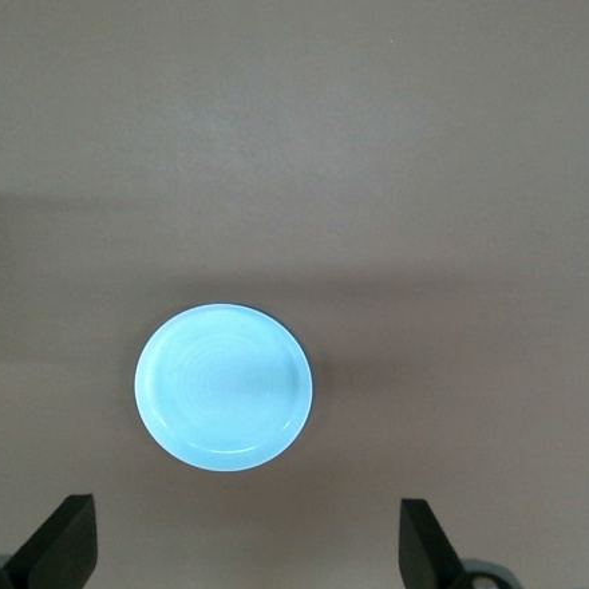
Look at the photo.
From the image, the width of the plate at (222, 374) is estimated at 18.7cm.
